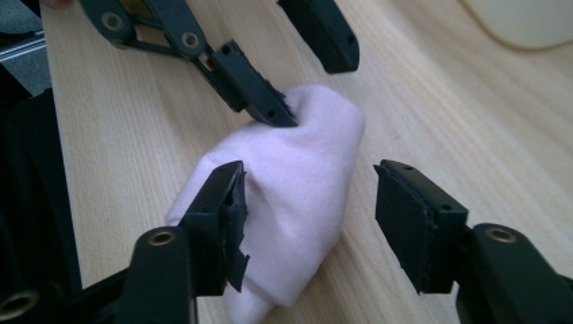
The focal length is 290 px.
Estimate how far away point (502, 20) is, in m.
0.16
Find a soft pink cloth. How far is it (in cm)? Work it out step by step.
Position in the image: (299, 158)
Edges: (205, 155), (336, 241)
Size in the image = √((336 − 205)² + (241 − 155)²) = 157 px
Physical size ≈ 5.0 cm
Depth = focal length × physical size ÷ size in the image = 290 × 5.0 ÷ 157 = 9.2 cm
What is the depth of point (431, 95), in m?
0.16
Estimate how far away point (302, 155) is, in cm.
10.2
